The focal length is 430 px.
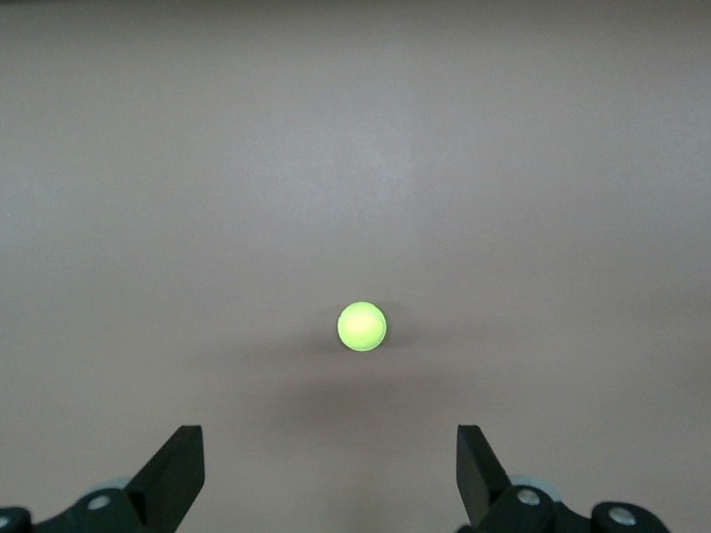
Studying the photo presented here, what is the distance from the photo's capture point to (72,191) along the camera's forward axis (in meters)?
0.561

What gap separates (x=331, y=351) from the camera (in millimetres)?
588

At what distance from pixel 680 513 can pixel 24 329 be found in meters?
0.953

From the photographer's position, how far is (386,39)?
0.535m

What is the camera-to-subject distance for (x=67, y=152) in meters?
0.556

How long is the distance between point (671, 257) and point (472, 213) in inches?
10.63

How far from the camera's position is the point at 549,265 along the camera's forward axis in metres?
0.569

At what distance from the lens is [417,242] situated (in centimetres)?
57.7

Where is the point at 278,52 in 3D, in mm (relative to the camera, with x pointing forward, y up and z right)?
(539, 276, -102)

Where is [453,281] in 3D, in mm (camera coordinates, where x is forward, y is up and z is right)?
(574, -14, 126)

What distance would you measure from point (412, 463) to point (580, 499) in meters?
0.244

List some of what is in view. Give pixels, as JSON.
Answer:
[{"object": "tennis ball", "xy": [360, 329]}]

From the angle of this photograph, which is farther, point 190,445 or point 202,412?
point 202,412

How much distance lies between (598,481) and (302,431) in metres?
0.424

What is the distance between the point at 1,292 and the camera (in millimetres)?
579

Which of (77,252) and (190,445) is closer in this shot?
(190,445)

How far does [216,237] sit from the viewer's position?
22.39 inches
